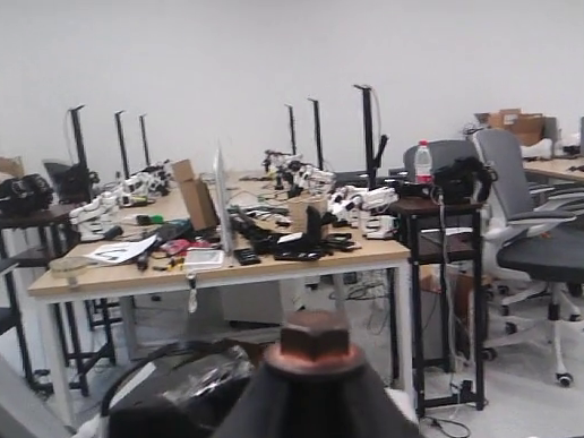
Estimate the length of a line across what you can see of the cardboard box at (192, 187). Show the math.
Actual size ≈ 28.7 cm
Endpoints: (183, 161), (208, 228)
Size in the image = √((208 - 183)² + (228 - 161)²) = 72 px
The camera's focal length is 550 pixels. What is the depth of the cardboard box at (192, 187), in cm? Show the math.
Distance = focal length · actual size / size in the image = 550 · 28.7 / 72 = 219.2 cm
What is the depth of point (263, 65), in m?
4.771
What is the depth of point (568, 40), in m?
4.828
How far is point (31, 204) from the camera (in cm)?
260.2
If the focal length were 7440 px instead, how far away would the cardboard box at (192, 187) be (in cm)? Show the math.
Distance = focal length · actual size / size in the image = 7440 · 28.7 / 72 = 2965.7 cm
